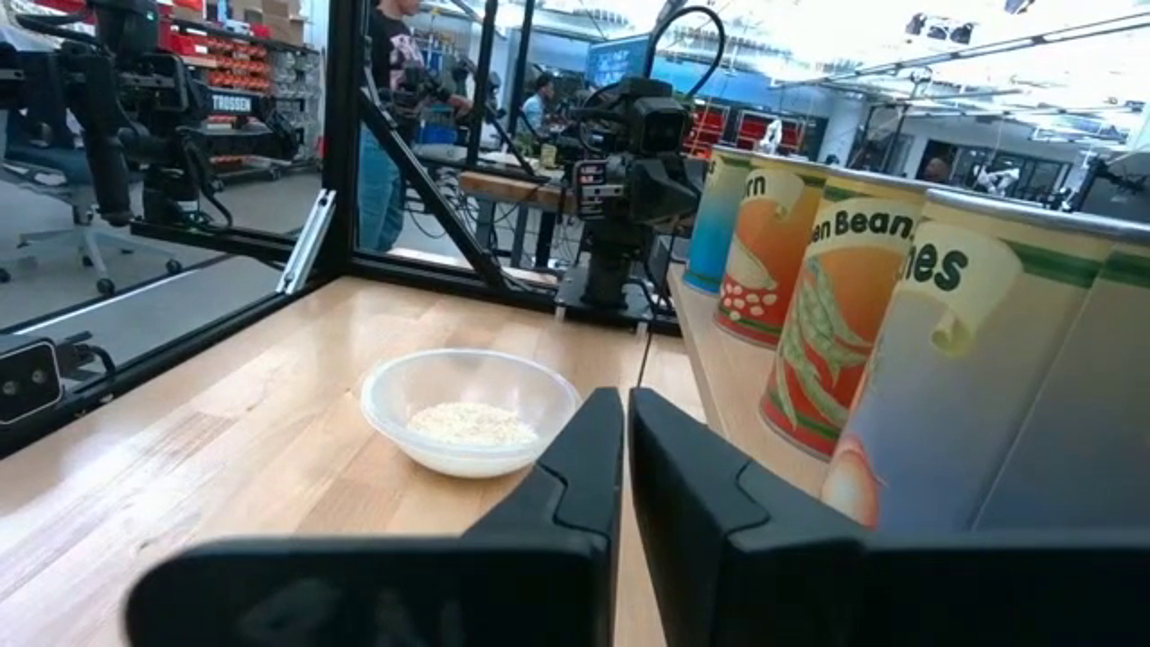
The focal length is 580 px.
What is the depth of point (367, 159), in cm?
82.4
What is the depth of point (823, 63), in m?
4.479
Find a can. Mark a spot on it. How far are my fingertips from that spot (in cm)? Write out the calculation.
Where the fingertips would meet: at (628, 421), depth ≈ 10.9 cm
Can: at (784, 180), depth ≈ 29.8 cm
Ahead = object depth - fingertip depth = 29.8 - 10.9 = 18.9 cm
Right of the fingertips ≈ 9.9 cm
Down from the fingertips ≈ -9.3 cm
Total distance = √(ahead² + right² + down²) = √(18.9² + 9.9² + (-9.3)²) = 23.3 cm
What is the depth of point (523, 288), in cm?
77.1
